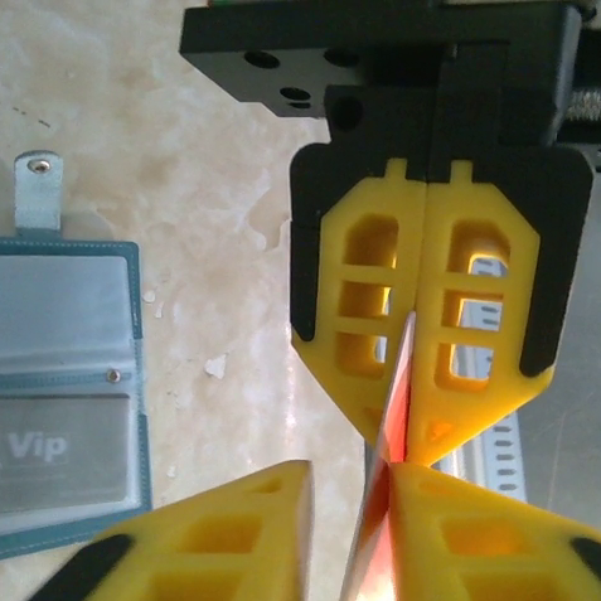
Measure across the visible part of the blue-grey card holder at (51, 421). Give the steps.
Physical span: about 17.5 cm
Opposite edges: (51, 206), (51, 547)
Apparent span = 547 - 206 = 341 px
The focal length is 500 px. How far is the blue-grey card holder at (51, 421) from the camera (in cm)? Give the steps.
Depth = focal length * physical span / apparent span = 500 * 17.5 / 341 = 25.7 cm
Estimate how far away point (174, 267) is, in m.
0.304
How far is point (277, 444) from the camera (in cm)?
30.3
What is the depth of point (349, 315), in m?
0.101
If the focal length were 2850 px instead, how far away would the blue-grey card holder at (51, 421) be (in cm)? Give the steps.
Depth = focal length * physical span / apparent span = 2850 * 17.5 / 341 = 146.3 cm
